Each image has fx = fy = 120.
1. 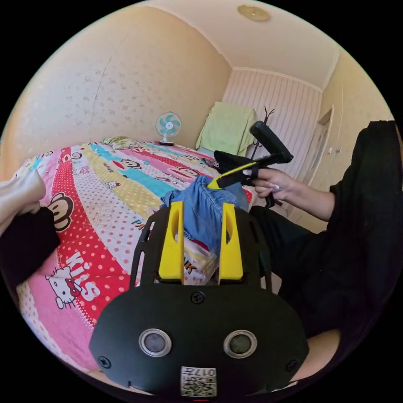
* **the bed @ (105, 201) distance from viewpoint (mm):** 284
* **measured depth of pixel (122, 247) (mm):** 191
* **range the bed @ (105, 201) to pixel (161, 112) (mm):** 1651
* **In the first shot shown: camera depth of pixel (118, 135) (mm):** 1045
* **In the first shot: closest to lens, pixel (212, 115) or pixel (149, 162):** pixel (149, 162)
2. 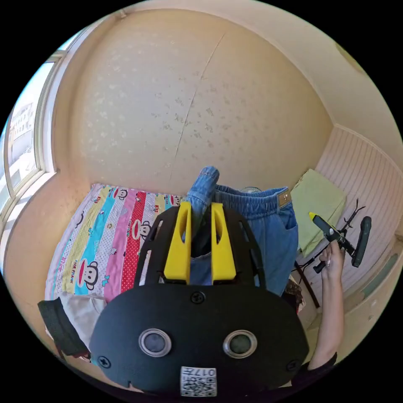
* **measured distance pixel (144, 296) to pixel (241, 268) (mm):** 57
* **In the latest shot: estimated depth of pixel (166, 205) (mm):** 1155
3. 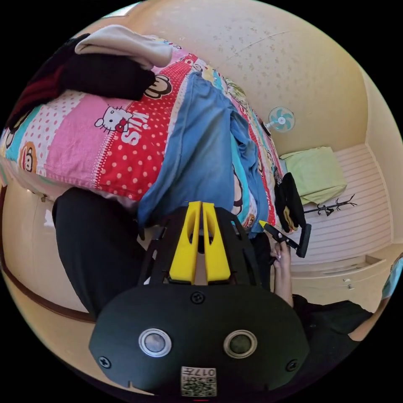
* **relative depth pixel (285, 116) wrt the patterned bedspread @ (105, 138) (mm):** 828
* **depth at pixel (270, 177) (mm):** 765
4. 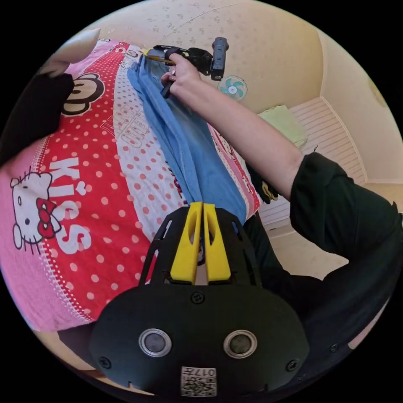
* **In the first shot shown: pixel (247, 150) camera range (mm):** 2141
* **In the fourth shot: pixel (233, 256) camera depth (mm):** 72
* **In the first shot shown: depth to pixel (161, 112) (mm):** 1284
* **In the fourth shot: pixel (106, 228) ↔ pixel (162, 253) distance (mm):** 71
